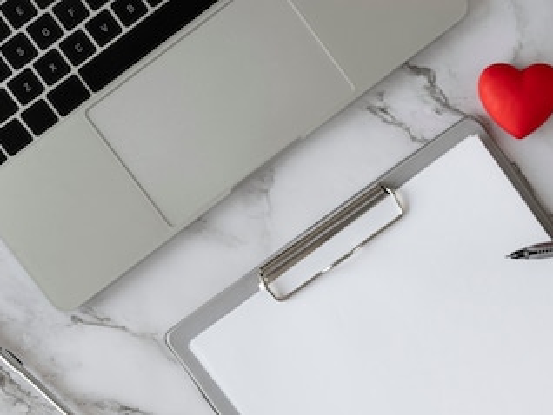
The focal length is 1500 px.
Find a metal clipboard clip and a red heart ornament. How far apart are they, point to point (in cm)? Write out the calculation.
Metal clipboard clip: at (331, 242), depth: about 88.7 cm
Red heart ornament: at (520, 96), depth: about 86.9 cm
Gap in the image plane: about 13.9 cm
Depth gap = 88.7 - 86.9 = 1.8 cm
Distance = sqrt(gap in the image plane^2 + depth gap^2) = sqrt(13.9^2 + 1.8^2) = 14.0 cm
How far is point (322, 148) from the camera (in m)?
0.896
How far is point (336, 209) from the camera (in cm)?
89.7
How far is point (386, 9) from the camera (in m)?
0.872
